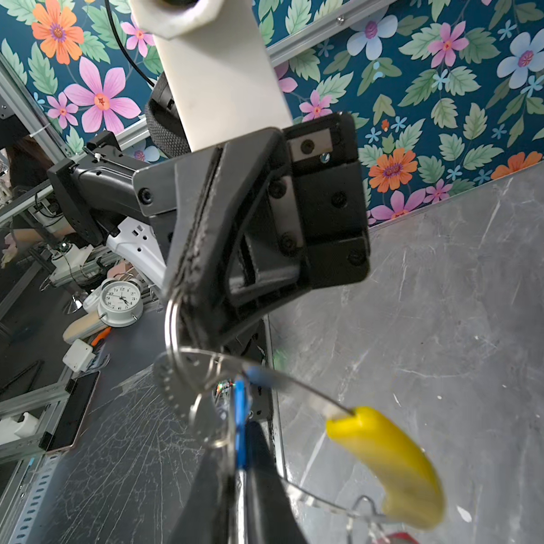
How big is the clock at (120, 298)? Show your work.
True span ≈ 12.0 cm
Opposite edges: (120, 280), (120, 327)
Span in the image = 327 - 280 = 47 px
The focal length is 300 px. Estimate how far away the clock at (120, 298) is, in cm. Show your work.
Depth = focal length × true span / span in the image = 300 × 12.0 / 47 = 76.6 cm
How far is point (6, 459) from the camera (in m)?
0.666
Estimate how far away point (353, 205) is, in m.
0.134
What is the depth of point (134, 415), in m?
0.600
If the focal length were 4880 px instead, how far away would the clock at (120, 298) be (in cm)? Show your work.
Depth = focal length × true span / span in the image = 4880 × 12.0 / 47 = 1246.0 cm
